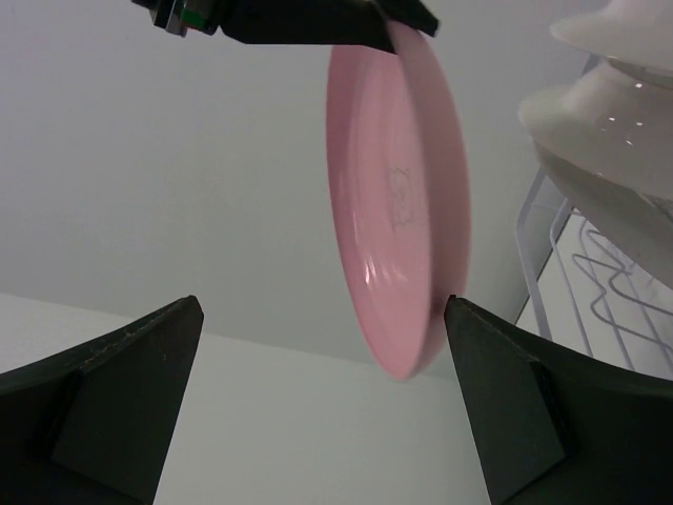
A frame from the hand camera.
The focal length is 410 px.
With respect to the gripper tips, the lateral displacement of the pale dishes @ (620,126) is 0.162 meters right.
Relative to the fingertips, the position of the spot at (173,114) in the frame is higher.
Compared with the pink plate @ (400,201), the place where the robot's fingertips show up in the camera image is lower.
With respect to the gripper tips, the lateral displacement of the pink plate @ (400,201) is 0.042 meters right.
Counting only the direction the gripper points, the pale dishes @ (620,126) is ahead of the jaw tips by 0.114 meters.
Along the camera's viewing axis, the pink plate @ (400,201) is 0.238 meters out.
